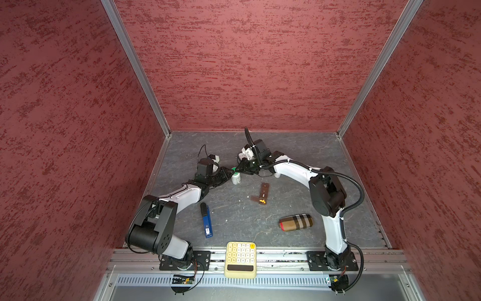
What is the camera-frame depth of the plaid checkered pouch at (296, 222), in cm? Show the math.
Edges: (279, 225), (312, 218)
Physical size ~ 16.3 cm
Apparent size = sqrt((312 - 279)**2 + (225 - 218)**2) = 34 px
Focal length ~ 180 px
Depth = focal length * physical size / apparent size = 180 * 16.3 / 34 = 86.3 cm
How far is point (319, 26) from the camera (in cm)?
77.5
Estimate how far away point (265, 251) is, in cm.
79.5
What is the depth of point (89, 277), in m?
0.660
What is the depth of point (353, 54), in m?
0.866
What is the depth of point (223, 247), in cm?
80.3
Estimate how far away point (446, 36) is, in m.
0.612
